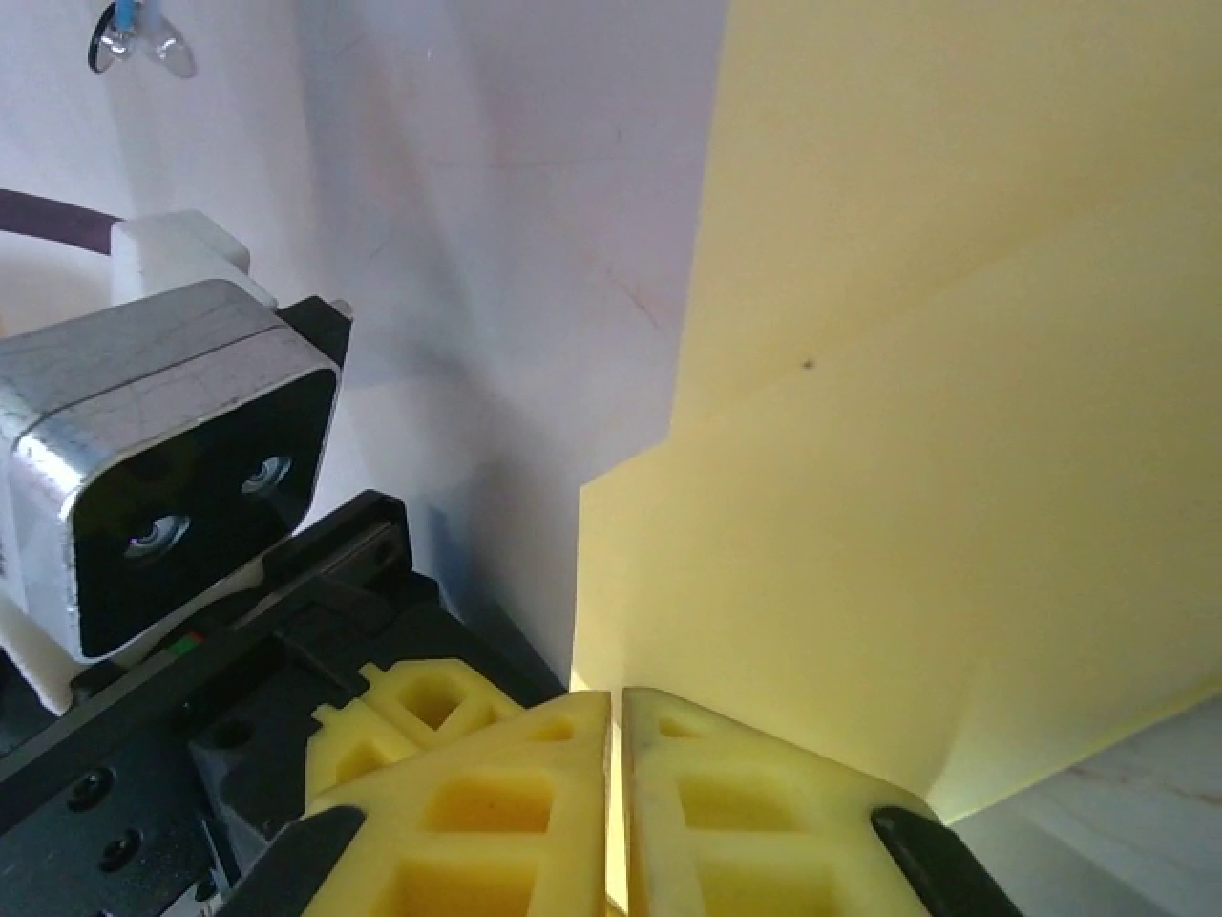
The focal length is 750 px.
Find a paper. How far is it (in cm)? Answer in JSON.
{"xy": [930, 562], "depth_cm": 7.4}
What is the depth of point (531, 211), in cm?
12.2
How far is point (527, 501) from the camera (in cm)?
14.5
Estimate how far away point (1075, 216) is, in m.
0.057
